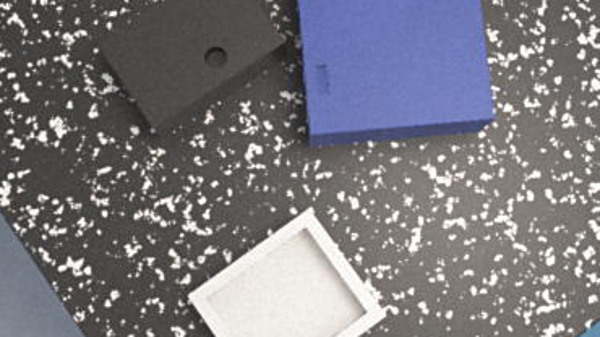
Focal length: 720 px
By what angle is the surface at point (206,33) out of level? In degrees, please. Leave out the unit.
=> 0
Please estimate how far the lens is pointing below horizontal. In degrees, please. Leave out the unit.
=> 81
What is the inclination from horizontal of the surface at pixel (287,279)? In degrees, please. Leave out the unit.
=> 0
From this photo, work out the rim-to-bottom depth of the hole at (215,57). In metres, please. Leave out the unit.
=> 0.01
